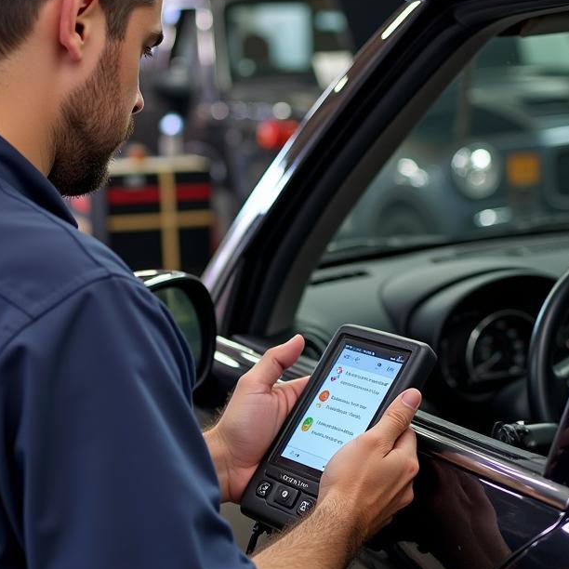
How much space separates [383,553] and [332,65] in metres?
8.53

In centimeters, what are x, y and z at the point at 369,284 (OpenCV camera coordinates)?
(17, 0, 235)

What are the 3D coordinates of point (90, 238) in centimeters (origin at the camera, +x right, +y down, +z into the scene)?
(-18, -4, 109)

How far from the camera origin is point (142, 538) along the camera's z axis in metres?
0.96

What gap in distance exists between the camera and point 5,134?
113cm

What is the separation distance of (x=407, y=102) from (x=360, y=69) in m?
0.09

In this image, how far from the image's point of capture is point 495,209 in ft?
21.2

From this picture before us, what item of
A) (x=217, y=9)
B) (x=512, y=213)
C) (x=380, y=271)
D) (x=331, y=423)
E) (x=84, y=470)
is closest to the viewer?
(x=84, y=470)

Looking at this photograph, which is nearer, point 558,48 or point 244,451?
point 244,451

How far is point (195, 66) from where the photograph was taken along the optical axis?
27.6 ft

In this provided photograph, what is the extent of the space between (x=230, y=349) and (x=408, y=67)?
1.86 feet

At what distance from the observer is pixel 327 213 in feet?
6.27

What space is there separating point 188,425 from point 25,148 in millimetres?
330

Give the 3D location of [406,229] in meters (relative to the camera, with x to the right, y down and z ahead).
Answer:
(0.70, -0.32, 6.63)

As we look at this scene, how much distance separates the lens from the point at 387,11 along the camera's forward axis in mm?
3327

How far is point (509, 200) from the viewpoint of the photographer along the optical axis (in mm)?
6494

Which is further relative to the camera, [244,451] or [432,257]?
[432,257]

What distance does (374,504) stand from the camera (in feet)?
4.13

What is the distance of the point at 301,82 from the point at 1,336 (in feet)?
25.1

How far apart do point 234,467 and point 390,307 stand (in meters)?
0.79

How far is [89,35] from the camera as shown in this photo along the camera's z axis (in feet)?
3.75

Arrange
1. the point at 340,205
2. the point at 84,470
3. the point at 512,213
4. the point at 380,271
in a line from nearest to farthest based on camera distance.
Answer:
the point at 84,470
the point at 340,205
the point at 380,271
the point at 512,213
